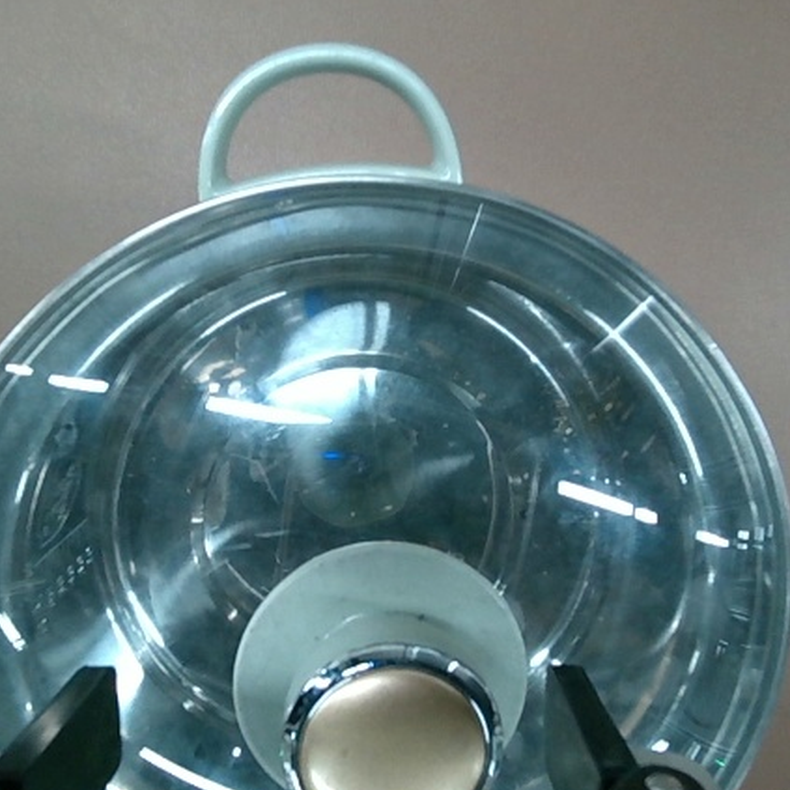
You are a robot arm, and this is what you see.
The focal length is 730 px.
(1) does the lid at <611, 482> fall within 8 centimeters of gripper tips
a: No
b: Yes
Solution: a
(2) Should the jaws be shifted right to match up with the tan knob at <393, 746>?
a: Yes
b: No
Solution: a
